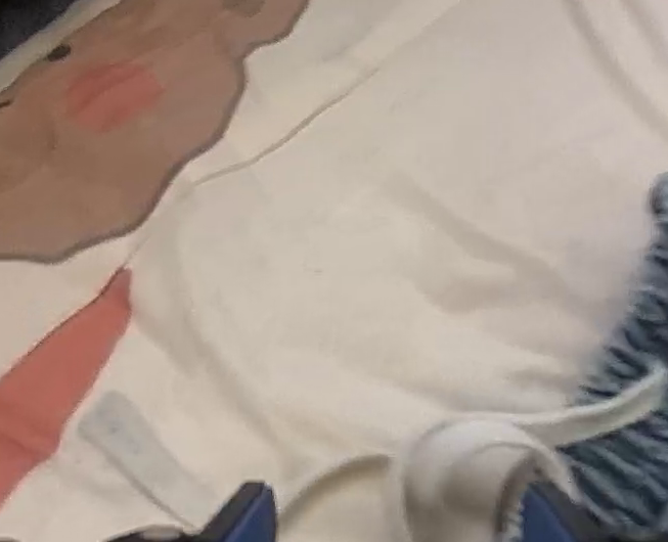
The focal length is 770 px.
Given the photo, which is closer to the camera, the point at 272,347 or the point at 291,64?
the point at 272,347

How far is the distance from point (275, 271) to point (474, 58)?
12.2 centimetres

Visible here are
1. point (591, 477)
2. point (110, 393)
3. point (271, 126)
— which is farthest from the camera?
point (271, 126)

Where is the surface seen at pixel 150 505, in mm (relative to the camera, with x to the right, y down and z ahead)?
(-56, 70, 217)

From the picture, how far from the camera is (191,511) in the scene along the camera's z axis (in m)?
0.217

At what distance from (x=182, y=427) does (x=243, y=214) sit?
0.254 feet

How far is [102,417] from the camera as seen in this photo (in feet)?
0.752

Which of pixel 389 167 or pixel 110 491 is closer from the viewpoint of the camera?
pixel 110 491

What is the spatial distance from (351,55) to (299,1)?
38mm

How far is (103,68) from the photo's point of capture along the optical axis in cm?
28.9

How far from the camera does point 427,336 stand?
0.803 feet

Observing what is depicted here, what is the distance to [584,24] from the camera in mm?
307

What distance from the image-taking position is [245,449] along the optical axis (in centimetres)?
22.8

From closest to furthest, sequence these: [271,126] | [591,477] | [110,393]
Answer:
1. [591,477]
2. [110,393]
3. [271,126]

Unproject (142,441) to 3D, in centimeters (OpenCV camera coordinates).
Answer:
(-6.0, 5.2, 22.7)

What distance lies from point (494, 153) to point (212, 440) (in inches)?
5.67

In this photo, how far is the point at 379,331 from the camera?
0.246 meters

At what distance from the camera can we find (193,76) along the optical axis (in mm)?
289

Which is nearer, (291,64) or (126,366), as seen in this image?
(126,366)

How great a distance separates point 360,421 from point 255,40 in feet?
0.526

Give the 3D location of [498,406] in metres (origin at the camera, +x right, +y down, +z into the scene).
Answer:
(0.052, 0.043, 0.235)

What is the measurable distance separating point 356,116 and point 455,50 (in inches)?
2.11

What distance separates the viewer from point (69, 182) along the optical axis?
0.266 metres
